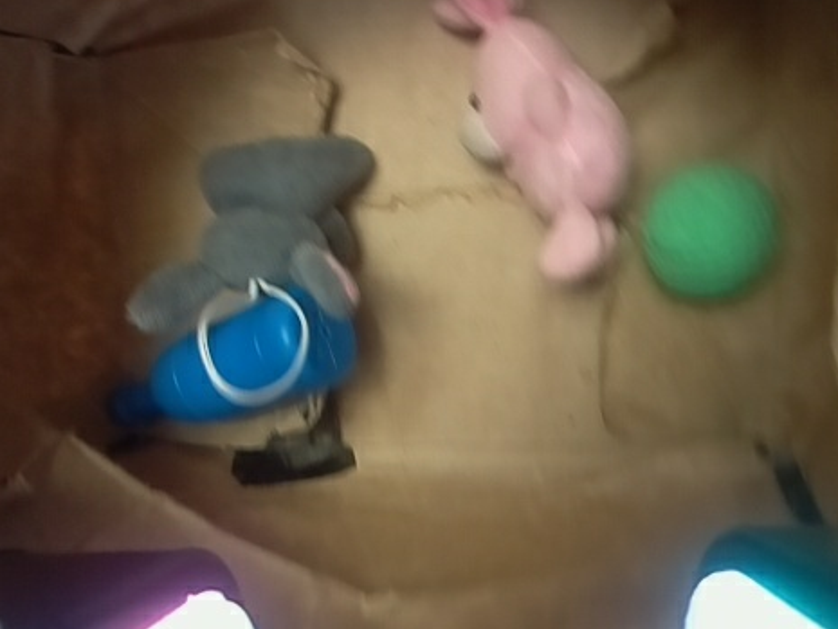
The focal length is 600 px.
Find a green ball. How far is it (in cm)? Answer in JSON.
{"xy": [710, 229], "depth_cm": 17.0}
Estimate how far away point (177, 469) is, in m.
0.220
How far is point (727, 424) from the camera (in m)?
0.199
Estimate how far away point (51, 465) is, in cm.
15.7
